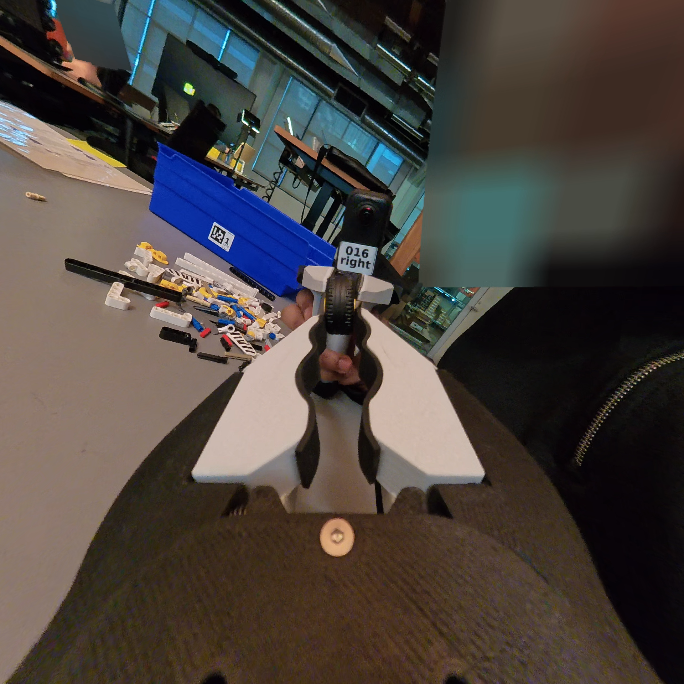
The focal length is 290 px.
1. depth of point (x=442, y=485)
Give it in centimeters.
6.3 centimeters
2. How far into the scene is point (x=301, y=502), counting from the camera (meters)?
0.179 meters
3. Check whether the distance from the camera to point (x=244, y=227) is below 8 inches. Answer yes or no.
no
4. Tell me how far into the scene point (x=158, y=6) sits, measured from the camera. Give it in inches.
194.3 inches
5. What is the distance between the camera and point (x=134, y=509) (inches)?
2.3 inches
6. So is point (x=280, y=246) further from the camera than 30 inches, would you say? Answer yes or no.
no
